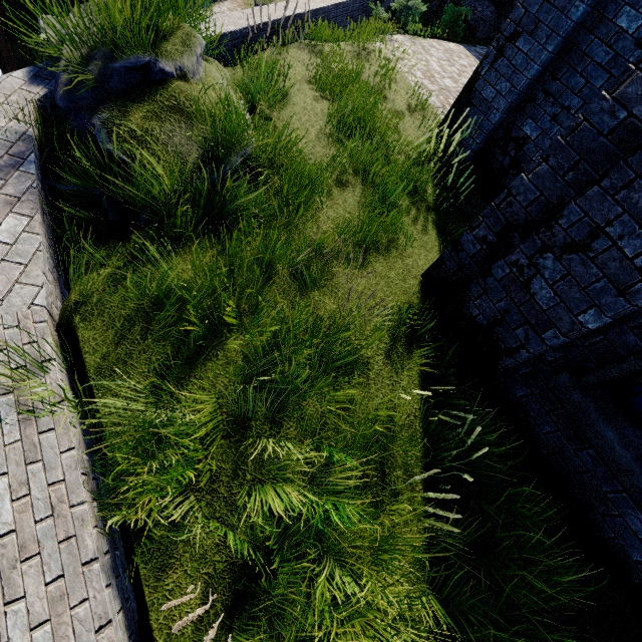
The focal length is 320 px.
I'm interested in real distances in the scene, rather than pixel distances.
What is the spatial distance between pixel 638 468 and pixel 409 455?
78.5 inches

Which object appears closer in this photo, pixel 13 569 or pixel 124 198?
pixel 13 569

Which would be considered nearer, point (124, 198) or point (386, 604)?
point (386, 604)

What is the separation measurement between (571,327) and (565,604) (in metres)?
2.54

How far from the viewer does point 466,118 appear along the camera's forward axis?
20.0 feet

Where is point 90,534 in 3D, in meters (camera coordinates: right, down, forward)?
(-1.55, 1.43, 2.16)

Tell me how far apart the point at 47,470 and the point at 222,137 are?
3605 mm

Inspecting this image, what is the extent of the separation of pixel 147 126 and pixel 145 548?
4.07 meters

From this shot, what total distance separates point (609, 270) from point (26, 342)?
4.73 meters

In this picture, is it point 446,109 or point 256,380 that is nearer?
point 256,380

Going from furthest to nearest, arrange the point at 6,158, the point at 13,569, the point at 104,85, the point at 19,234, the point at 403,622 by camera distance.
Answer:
the point at 104,85, the point at 6,158, the point at 19,234, the point at 403,622, the point at 13,569

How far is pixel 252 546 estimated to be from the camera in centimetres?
246

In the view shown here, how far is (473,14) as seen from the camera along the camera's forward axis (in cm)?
1586

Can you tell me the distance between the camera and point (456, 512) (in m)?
3.03

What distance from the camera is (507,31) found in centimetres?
523

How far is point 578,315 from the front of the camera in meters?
2.85

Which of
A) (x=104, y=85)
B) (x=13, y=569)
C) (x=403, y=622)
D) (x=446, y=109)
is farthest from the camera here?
(x=446, y=109)

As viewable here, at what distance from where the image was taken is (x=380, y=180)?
16.4 ft

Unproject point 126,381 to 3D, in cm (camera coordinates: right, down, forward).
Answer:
(-167, 52, 277)

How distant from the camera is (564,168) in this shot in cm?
282

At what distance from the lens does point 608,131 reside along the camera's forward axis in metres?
2.53

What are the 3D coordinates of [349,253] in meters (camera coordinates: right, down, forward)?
(0.36, -0.86, 4.09)

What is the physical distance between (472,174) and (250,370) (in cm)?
622
